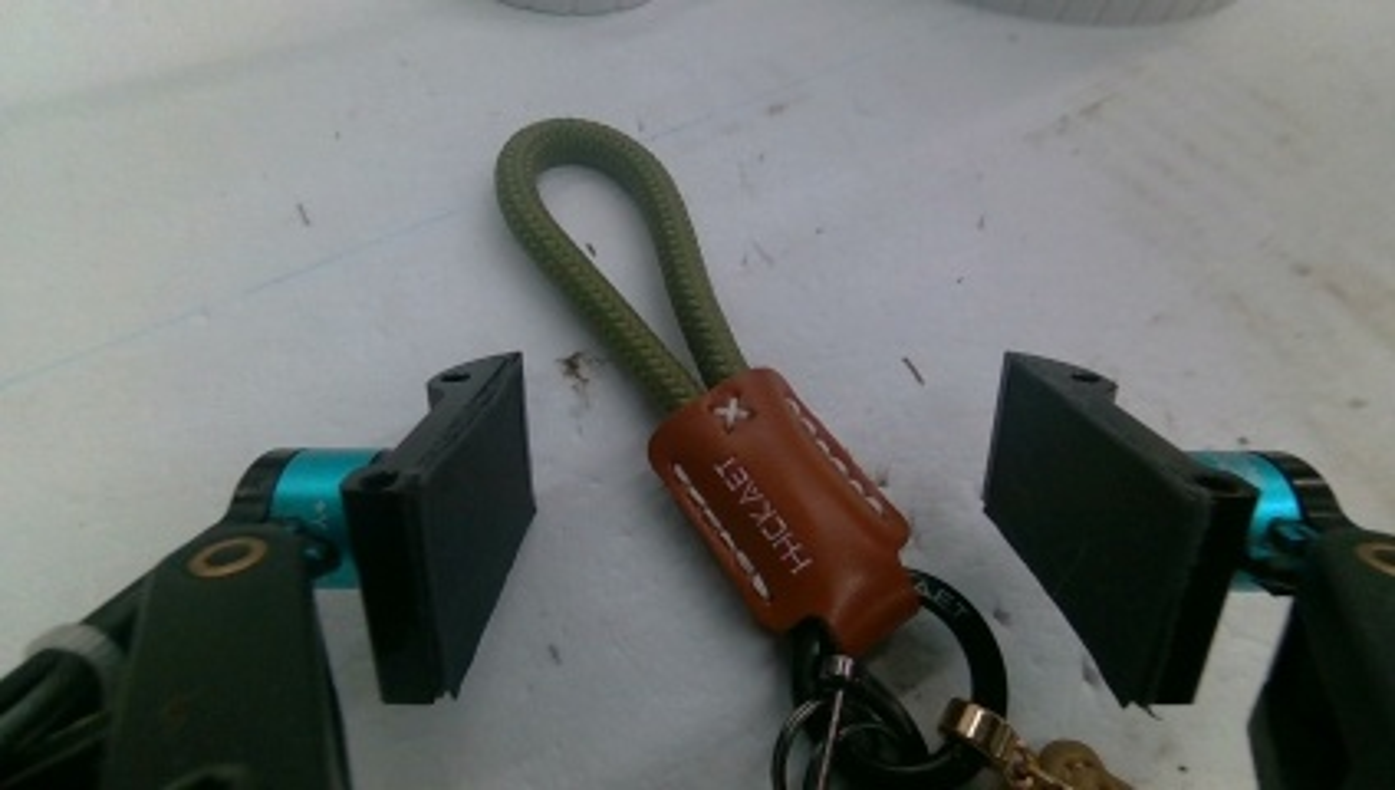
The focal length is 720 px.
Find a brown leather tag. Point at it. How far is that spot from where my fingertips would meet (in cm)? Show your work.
Where the fingertips would meet: pixel (758, 442), depth ≈ 11.4 cm
Brown leather tag: pixel (801, 528), depth ≈ 9.4 cm
Forward = object depth - fingertip depth = 9.4 - 11.4 = -2.0 cm
Right of the fingertips ≈ 0.4 cm
Down from the fingertips ≈ 1.0 cm
Straight-line distance = √(forward² + right² + down²) = √((-2.0)² + 0.4² + 1.0²) = 2.3 cm
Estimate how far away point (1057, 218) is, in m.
0.147
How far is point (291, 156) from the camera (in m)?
0.134
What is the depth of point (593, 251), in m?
0.130
